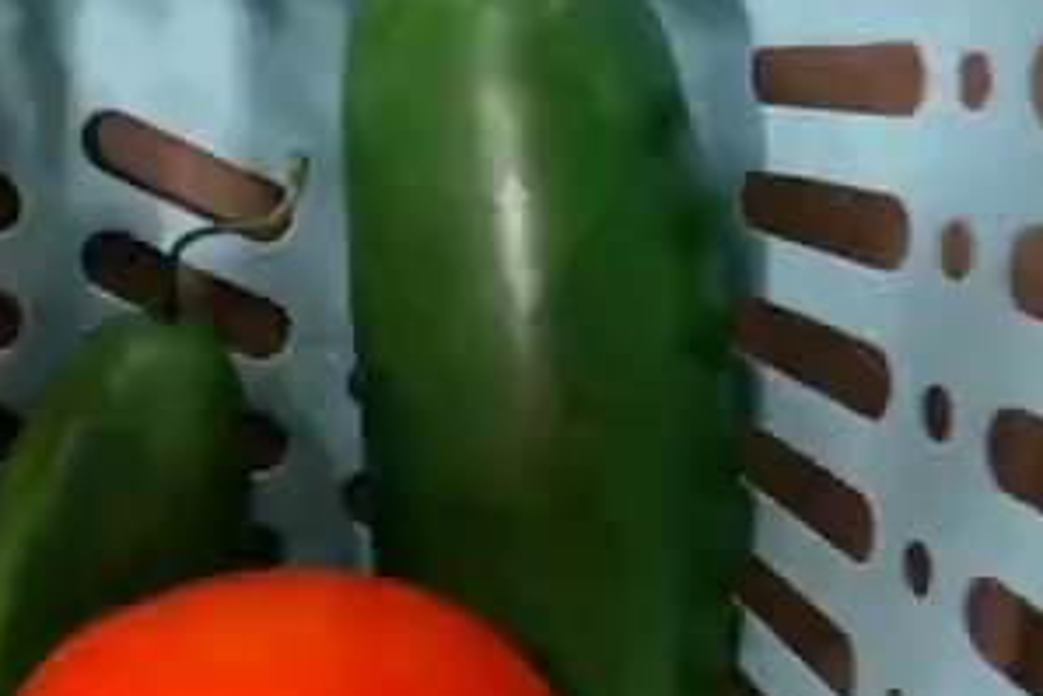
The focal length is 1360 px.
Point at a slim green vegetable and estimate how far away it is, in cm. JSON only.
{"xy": [120, 501], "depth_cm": 17.7}
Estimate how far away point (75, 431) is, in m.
0.176
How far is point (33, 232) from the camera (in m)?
0.201
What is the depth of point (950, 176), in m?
0.136
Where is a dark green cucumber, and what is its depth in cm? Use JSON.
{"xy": [540, 239], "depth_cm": 16.7}
